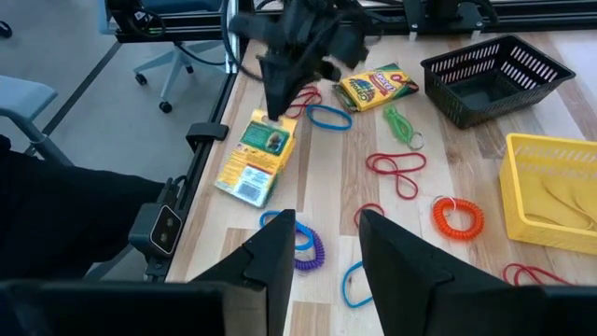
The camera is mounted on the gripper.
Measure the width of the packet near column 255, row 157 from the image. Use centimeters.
About 7 cm, judging by the image.
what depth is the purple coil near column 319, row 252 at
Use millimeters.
Roughly 328 mm from the viewpoint.
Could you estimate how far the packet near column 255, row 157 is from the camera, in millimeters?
The depth is 380 mm.
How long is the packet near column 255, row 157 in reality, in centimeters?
around 11 cm
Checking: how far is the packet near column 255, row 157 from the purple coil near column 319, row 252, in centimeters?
Around 14 cm.
